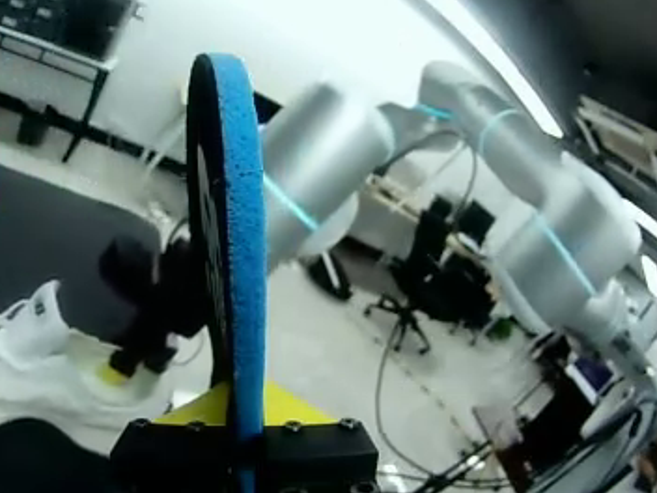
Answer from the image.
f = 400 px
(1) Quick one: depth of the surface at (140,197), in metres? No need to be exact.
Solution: Roughly 2.51 metres.
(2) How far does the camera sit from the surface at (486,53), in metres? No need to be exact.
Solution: That's 3.17 metres.
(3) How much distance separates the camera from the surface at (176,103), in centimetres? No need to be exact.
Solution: 272 centimetres, roughly.
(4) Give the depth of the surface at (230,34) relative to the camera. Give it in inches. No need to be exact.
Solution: The camera is 101 inches from the surface at (230,34).
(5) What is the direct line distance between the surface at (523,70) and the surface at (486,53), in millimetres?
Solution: Somewhere around 421 millimetres.
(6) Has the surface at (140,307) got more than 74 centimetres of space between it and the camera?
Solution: nope
